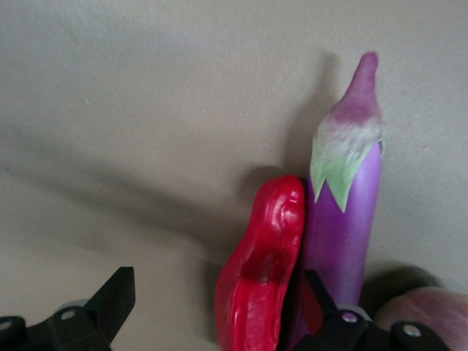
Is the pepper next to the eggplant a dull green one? No, it's shiny and red.
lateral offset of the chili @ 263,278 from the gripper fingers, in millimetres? 25 mm to the right
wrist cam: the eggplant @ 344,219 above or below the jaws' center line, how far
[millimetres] 46 mm up
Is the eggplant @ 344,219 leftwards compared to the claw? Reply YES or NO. NO
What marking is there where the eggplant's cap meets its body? The cap ends in pale green, jagged points over the purple body.
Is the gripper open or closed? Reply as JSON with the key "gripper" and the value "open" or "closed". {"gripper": "open"}
